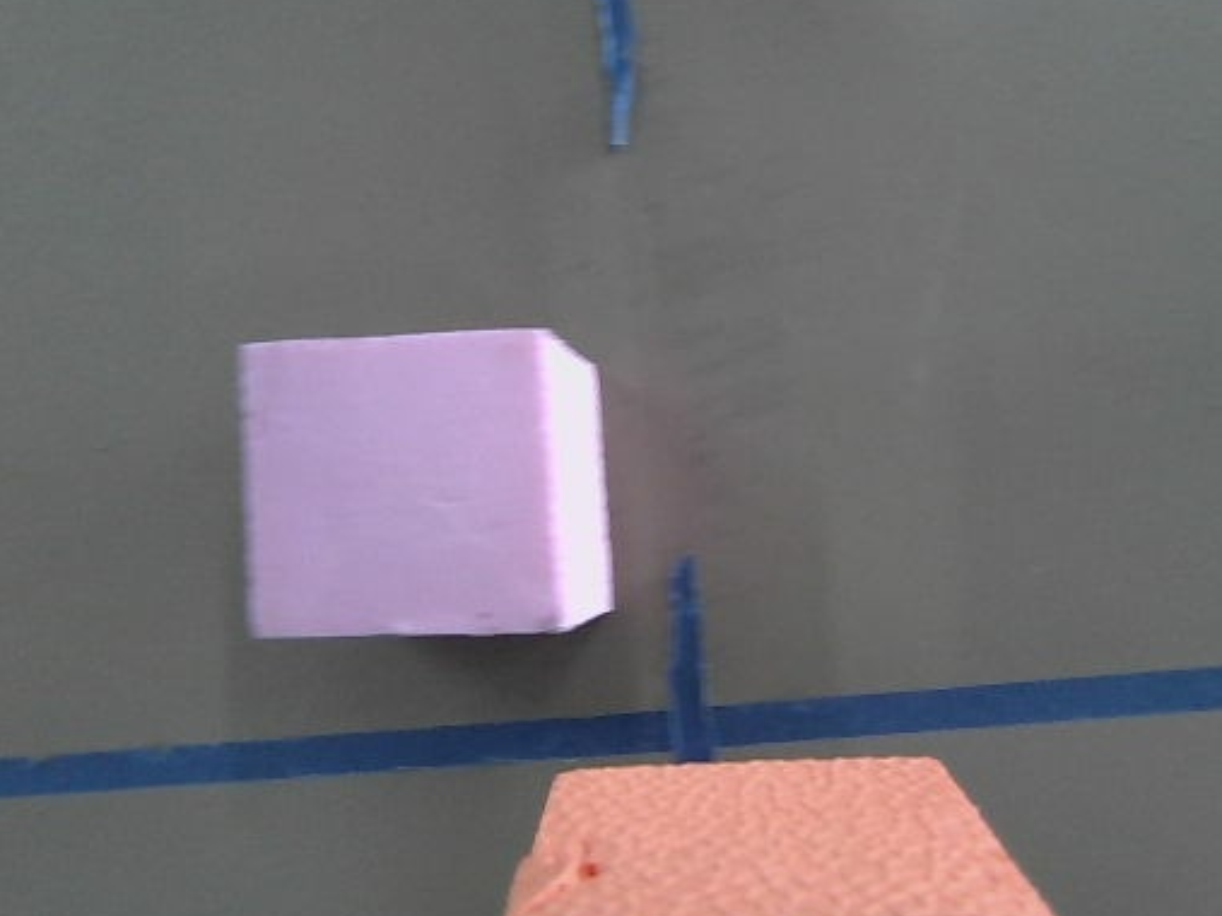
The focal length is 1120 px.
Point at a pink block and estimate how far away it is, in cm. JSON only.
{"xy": [423, 468], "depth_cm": 21.8}
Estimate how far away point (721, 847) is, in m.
0.131
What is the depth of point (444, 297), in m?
0.283
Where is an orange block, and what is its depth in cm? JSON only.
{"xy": [770, 873], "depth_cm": 12.4}
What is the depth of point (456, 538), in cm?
21.6
